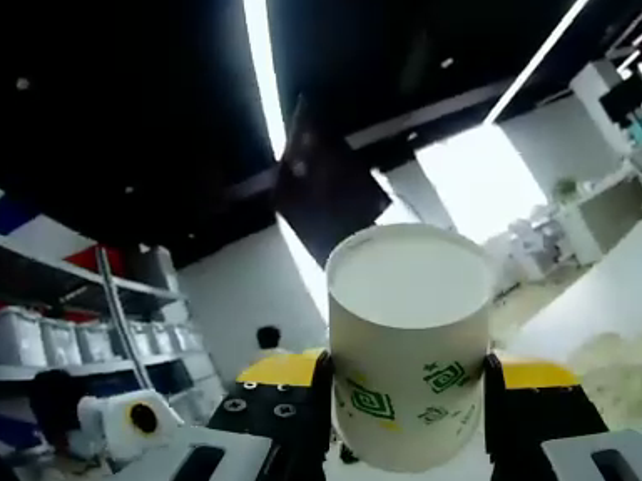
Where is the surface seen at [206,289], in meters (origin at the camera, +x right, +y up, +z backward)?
(-1.658, -0.723, -4.869)

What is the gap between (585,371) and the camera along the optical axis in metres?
0.25

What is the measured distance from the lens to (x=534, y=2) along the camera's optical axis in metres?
2.57

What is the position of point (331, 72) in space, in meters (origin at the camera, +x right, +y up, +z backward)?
(0.048, 1.482, -2.908)

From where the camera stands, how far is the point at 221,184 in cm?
376.8

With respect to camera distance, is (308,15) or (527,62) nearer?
(308,15)

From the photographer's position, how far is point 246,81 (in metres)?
2.54

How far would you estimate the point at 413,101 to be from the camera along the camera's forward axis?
12.894 ft

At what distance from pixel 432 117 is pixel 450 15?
1817 mm

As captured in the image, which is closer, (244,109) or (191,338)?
(244,109)

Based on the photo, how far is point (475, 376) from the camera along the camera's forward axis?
10.5 cm

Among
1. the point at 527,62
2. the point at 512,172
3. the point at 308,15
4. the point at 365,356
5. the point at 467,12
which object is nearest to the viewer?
the point at 365,356

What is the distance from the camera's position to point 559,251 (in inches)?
146.26

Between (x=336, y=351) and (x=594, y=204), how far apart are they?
4.16m

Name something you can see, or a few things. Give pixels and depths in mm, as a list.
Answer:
- printed paper cup [408,344]: 94 mm

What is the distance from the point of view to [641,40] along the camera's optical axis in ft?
5.28

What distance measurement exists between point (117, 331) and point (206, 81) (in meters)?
1.83

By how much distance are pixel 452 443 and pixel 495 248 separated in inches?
196.05
